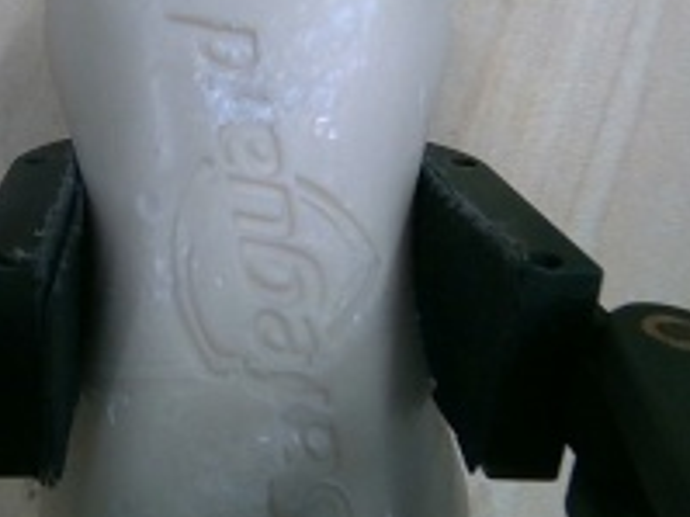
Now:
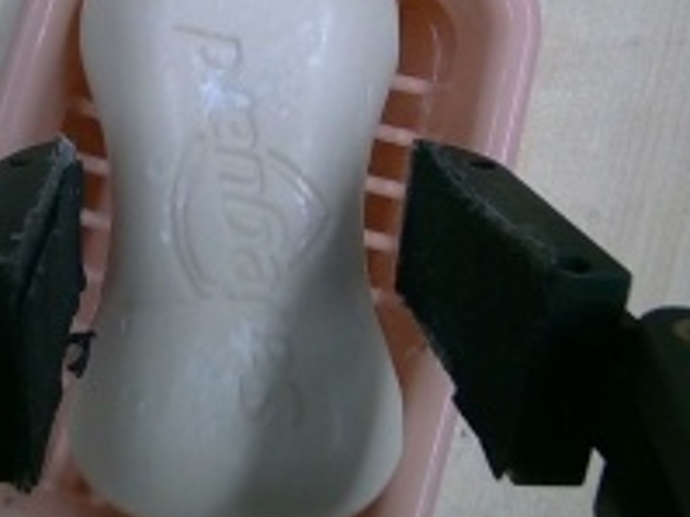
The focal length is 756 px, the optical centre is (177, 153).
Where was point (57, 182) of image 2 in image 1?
on the gripper
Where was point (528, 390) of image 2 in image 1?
on the gripper
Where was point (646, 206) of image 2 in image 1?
out of view
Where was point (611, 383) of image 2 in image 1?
on the gripper
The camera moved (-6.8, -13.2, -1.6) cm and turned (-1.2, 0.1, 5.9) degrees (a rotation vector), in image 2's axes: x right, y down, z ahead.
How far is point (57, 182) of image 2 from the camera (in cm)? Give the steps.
Same point in image 1: it moves with the camera, so can't triangulate
Depth by eye ~ 8.6 cm
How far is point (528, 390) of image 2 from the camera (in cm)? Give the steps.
Same point in image 1: it moves with the camera, so can't triangulate
Depth by eye ~ 6.9 cm
